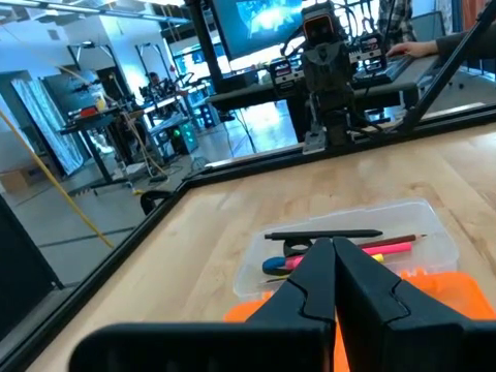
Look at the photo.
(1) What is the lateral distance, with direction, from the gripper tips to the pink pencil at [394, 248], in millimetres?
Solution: right 95 mm
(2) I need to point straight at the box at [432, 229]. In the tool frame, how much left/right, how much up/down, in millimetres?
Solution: right 148 mm, down 125 mm
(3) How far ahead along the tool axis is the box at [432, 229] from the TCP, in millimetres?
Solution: about 260 mm
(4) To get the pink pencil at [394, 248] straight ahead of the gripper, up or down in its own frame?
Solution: down
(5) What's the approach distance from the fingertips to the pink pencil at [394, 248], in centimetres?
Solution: about 22.9 cm
